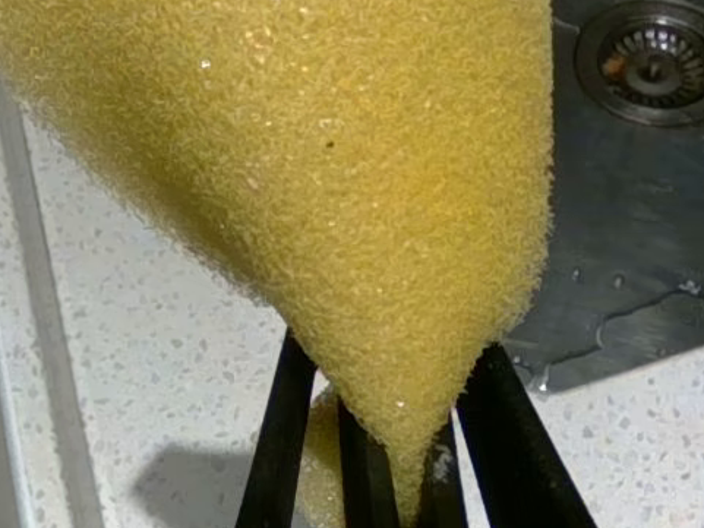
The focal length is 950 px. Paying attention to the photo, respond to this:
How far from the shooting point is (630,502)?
1.069 feet

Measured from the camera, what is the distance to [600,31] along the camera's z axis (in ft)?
2.42

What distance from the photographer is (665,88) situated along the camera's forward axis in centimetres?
70.6

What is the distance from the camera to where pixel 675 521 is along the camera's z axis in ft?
1.06

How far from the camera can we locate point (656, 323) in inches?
23.89

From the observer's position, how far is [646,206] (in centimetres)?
65.8

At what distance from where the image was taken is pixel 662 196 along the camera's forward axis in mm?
662
